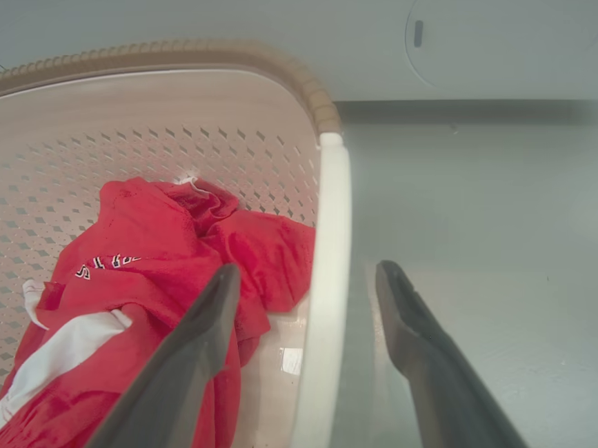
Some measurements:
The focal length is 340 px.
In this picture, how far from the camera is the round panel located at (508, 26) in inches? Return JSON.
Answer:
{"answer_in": 9}
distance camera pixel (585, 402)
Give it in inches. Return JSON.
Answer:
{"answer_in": 8}
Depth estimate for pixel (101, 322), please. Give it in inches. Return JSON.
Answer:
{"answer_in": 6}
